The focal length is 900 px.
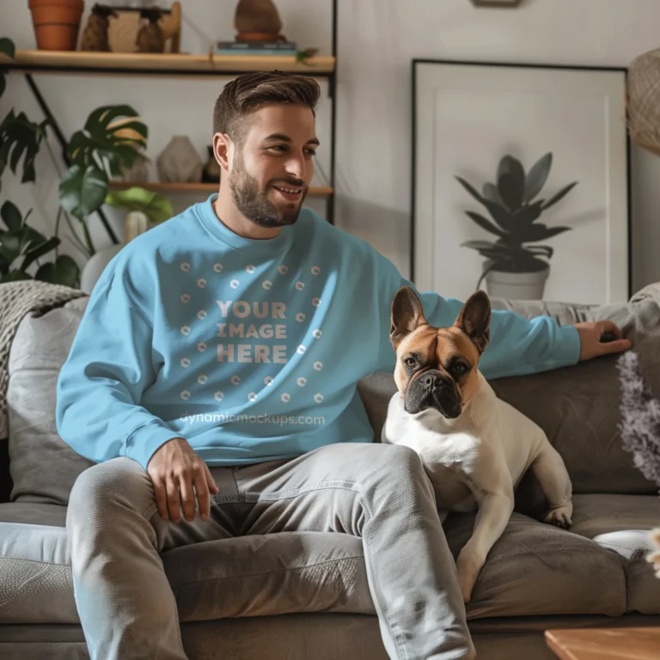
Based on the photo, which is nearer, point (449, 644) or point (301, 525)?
point (449, 644)

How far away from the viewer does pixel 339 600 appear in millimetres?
1552

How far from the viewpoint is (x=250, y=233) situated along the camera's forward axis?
79.3 inches

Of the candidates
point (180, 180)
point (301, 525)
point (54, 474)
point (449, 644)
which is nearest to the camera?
point (449, 644)

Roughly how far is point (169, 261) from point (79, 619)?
77 centimetres

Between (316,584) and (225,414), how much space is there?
1.50ft

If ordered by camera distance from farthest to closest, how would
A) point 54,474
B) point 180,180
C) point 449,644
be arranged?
point 180,180, point 54,474, point 449,644

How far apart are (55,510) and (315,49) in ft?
7.41

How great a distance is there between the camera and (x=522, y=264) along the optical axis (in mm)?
3775

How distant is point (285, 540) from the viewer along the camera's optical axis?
5.25 ft

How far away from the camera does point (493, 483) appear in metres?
1.82

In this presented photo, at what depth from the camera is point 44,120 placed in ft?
11.9

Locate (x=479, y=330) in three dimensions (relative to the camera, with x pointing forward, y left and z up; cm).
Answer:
(188, -31, 0)

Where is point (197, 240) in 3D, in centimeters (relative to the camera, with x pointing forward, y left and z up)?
(199, 29, 20)

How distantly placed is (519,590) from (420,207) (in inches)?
93.4

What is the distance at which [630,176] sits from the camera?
3852 millimetres

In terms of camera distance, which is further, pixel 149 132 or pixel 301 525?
pixel 149 132

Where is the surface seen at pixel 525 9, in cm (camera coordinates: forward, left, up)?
(382, -83, 136)

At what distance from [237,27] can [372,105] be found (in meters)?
0.64

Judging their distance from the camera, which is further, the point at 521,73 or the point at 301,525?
the point at 521,73

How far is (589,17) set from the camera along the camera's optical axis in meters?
3.84

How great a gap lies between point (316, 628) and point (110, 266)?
2.97ft

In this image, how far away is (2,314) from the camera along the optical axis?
2.30m
